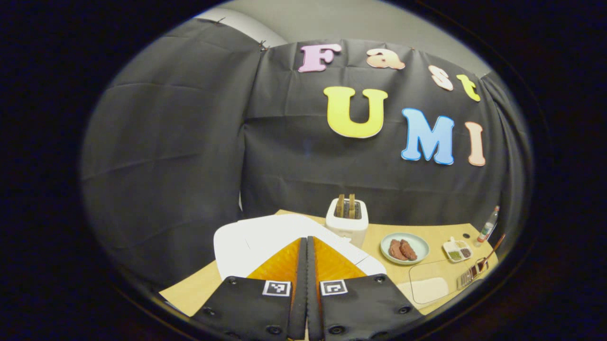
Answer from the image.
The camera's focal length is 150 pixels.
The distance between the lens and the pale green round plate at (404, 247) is 0.40 meters.
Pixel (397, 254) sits 0.39 meters from the camera.
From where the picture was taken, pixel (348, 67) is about 0.70 meters away.
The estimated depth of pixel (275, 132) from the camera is 0.89 meters.
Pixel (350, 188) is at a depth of 0.78 meters.
